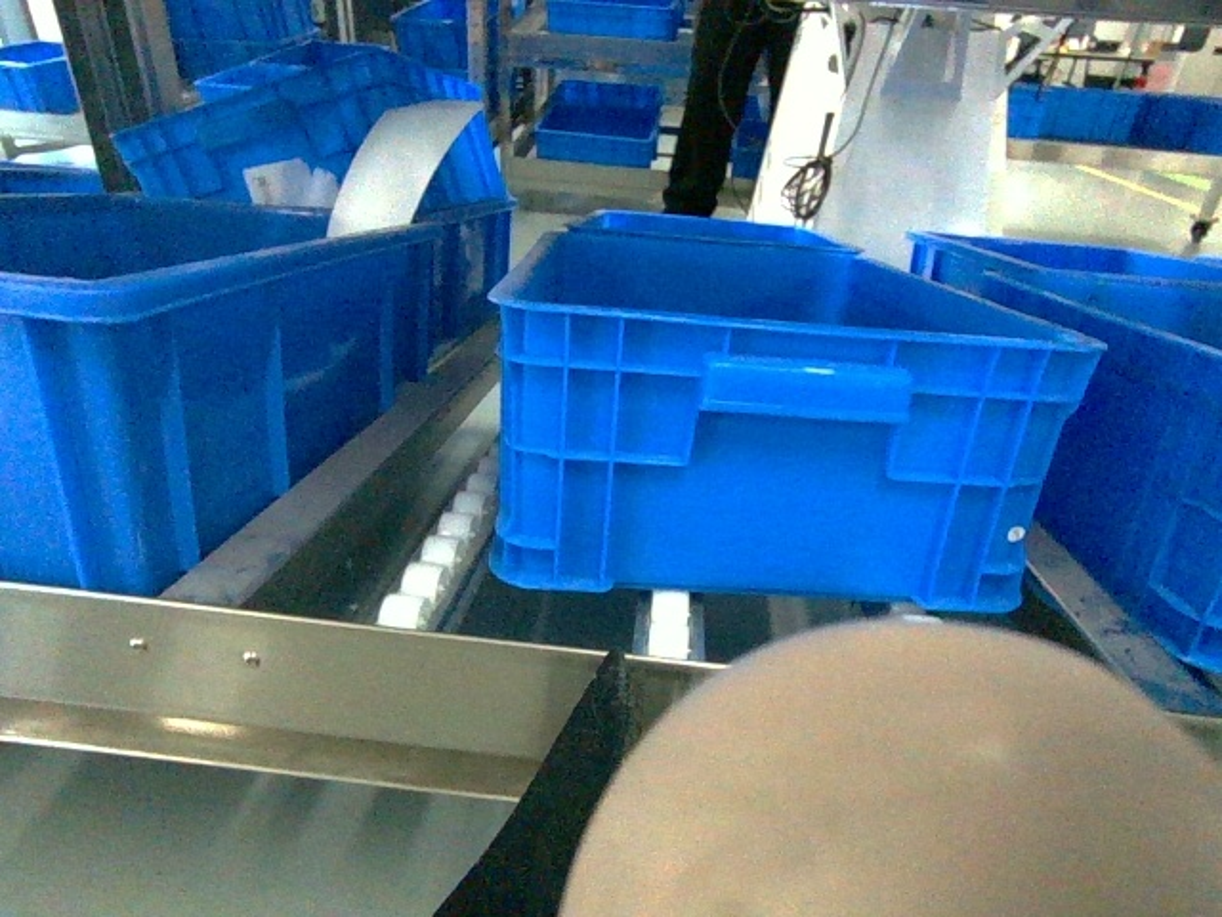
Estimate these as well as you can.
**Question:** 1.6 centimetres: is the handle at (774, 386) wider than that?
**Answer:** Yep

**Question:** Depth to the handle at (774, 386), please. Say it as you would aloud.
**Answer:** Thirty-eight centimetres

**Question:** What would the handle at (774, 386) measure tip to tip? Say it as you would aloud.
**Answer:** Ten centimetres

